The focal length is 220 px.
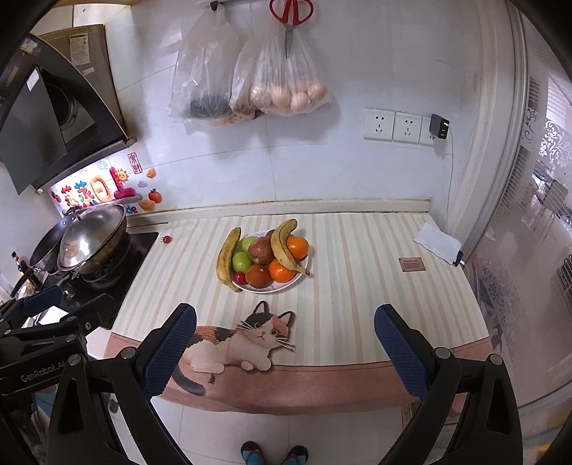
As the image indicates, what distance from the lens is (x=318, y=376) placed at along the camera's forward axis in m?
0.35

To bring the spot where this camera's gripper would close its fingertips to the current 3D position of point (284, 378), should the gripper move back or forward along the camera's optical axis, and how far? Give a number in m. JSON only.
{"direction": "forward", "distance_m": 0.231}

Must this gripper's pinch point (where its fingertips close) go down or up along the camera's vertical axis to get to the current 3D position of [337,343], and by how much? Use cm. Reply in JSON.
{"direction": "down", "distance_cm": 16.4}

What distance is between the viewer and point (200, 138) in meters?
0.55

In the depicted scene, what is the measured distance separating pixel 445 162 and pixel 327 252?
19.65 inches

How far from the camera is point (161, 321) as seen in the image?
0.46 metres

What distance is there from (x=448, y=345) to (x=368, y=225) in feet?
1.39

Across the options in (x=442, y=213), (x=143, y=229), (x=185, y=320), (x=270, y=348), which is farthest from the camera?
(x=143, y=229)

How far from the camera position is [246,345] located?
0.41 meters

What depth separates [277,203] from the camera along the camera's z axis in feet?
2.29

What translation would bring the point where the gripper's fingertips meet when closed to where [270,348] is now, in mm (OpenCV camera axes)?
(-29, 175, 280)

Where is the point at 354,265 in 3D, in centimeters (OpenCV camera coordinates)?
(18.1, 5.8, 54.4)

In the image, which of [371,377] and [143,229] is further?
[143,229]

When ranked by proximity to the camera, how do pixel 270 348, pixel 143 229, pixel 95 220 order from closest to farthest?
pixel 270 348, pixel 95 220, pixel 143 229

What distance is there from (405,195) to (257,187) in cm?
49.1

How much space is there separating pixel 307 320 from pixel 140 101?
2.449ft

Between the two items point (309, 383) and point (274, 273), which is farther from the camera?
point (274, 273)

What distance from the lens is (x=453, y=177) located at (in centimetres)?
53.0

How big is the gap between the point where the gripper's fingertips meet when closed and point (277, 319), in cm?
35.2

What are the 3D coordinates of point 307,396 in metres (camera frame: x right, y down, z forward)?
(0.043, 0.277, 0.330)

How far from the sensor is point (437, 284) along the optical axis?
1.524 feet

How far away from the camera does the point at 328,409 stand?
0.33 m

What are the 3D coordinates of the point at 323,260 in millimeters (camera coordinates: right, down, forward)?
(101, 46, 565)

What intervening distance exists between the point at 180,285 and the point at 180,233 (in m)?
0.23

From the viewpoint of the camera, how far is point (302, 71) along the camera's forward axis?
0.37m

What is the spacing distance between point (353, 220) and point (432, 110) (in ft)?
1.43

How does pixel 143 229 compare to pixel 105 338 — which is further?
pixel 143 229
